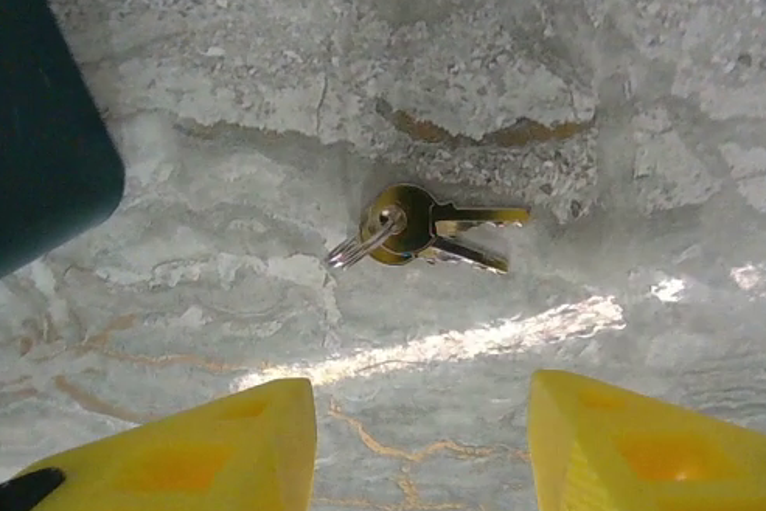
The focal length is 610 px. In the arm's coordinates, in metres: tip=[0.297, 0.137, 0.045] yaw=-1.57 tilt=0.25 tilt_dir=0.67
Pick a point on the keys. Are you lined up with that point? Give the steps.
Keys: pixel (410, 225)
Going straight down, the gripper lands at: (445, 307)
Offset right in the image ≈ -0.006 m
Offset up in the image ≈ 0.018 m
Image right, in the arm's axes = (cos(yaw), sin(yaw)) = (cos(-1.57), sin(-1.57)) = (0.001, -1.000)
Image up, in the arm's axes = (-sin(yaw), cos(yaw)) = (1.000, 0.001)
Move = offset right × image right + offset up × image up = -0.006 × (0.001, -1.000) + 0.018 × (1.000, 0.001) = (0.018, 0.006) m
Goal = tip + move = (0.297, 0.137) + (0.018, 0.006) = (0.315, 0.143) m
Distance to move = √(0.018² + 0.006²) = 0.019 m
Lined up (within 0.02 m)? 0.019 < 0.02, so yes
